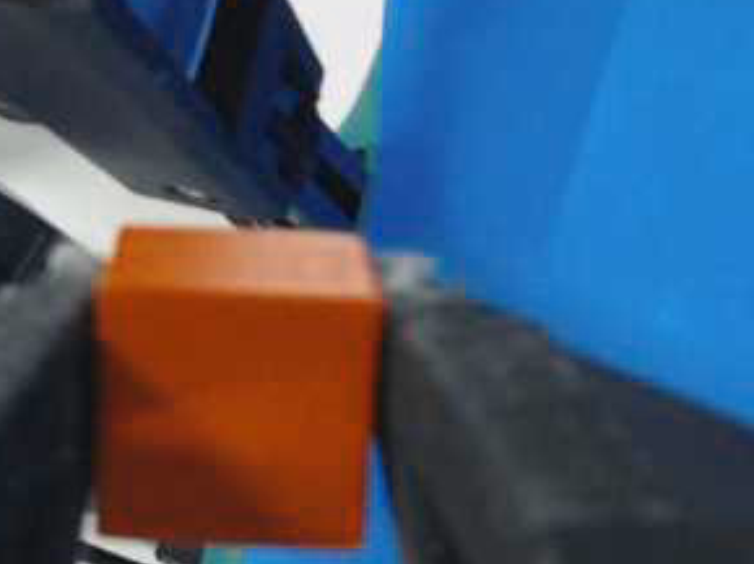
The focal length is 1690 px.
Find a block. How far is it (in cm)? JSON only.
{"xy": [237, 339], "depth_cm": 14.6}
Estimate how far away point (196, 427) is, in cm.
15.0
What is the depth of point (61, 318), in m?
0.13
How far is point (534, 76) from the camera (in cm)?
41.1
